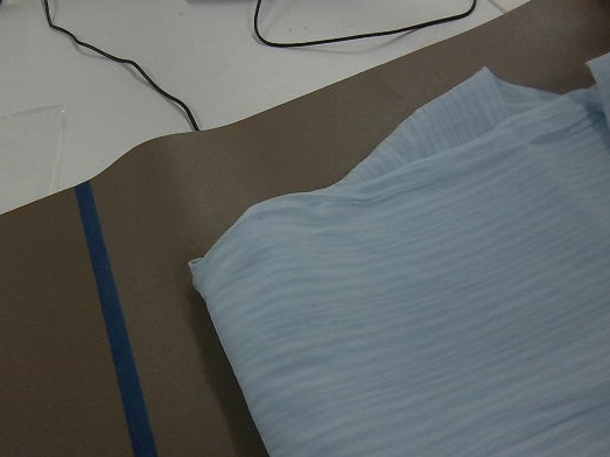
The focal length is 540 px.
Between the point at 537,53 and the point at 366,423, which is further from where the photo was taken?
the point at 537,53

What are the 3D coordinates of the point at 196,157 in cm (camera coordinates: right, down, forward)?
(-6.7, -4.3, 33.1)

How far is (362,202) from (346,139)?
0.05 m

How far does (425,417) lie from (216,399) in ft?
0.30

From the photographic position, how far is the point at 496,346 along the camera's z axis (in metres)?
0.24

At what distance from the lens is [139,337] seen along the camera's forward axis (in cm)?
26.6

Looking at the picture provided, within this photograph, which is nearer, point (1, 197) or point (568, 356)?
point (568, 356)

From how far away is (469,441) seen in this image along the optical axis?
0.22m

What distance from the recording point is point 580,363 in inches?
9.29

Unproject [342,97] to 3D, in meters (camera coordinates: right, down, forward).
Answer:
(0.024, -0.084, 0.350)

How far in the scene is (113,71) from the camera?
0.57 metres

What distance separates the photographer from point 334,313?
262mm

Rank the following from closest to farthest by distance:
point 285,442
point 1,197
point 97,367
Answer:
point 285,442
point 97,367
point 1,197

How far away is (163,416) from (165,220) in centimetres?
11.2

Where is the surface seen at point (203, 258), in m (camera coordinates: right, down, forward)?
(-0.053, 0.016, 0.281)

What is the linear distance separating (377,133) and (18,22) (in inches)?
21.29

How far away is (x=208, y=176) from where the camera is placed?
0.32 metres

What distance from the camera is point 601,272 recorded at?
260 millimetres

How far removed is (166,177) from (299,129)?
8.6 centimetres

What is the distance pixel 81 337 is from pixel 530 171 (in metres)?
0.25

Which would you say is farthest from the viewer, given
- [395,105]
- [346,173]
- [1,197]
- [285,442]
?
[1,197]

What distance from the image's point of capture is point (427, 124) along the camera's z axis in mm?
326

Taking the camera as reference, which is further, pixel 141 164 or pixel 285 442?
pixel 141 164
